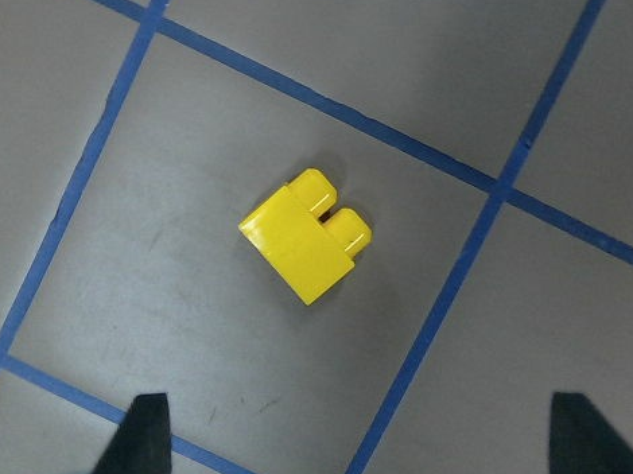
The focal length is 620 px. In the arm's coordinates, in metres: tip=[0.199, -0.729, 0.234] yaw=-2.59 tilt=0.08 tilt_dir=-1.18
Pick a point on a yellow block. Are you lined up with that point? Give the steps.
Yellow block: at (310, 251)
Spot straight below the gripper: (335, 266)
Offset right in the image ~ -0.014 m
Offset up in the image ~ 0.009 m
Image right, in the arm's axes = (cos(yaw), sin(yaw)) = (cos(-2.59), sin(-2.59)) = (-0.852, -0.524)
Image up, in the arm's axes = (-sin(yaw), cos(yaw)) = (0.524, -0.852)
Move = offset right * image right + offset up * image up = -0.014 * (-0.852, -0.524) + 0.009 * (0.524, -0.852) = (0.017, 0.000) m
Target = tip + move = (0.199, -0.729) + (0.017, 0.000) = (0.216, -0.729) m
Length of the move = sqrt(0.017**2 + 0.000**2) = 0.017 m
Lined up (within 0.02 m)? 0.017 < 0.02, so yes
